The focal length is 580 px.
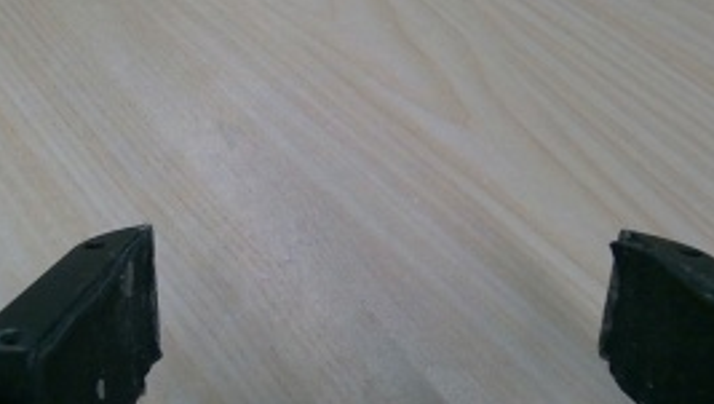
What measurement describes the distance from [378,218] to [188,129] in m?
0.06

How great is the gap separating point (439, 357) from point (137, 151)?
3.61 inches

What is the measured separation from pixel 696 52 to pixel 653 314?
0.522 feet

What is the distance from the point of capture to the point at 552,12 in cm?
20.7

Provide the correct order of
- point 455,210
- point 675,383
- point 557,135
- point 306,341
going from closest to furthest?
point 675,383 → point 306,341 → point 455,210 → point 557,135

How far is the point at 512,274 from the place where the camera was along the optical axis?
152 mm

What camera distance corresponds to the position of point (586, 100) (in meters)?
0.19

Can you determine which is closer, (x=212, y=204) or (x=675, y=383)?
(x=675, y=383)

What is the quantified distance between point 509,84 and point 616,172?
41mm

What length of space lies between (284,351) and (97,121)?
0.258ft

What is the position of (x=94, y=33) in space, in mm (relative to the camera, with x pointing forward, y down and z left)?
(164, -49, 76)

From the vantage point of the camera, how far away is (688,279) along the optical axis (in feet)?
0.27

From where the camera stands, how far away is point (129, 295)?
8.1 centimetres

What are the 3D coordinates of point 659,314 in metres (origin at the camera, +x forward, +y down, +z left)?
(0.086, 0.016, -0.044)

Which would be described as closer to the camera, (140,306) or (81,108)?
(140,306)

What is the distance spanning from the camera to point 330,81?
6.78 inches

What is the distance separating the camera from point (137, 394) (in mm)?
84

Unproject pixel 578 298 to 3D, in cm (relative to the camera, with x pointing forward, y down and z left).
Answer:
(15.2, 2.5, -5.7)

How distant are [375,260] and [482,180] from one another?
0.04m

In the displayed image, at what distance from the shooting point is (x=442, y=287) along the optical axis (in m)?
0.15

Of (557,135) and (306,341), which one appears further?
(557,135)

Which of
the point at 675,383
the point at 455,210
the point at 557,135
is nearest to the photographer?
the point at 675,383

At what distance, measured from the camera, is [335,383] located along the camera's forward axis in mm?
129
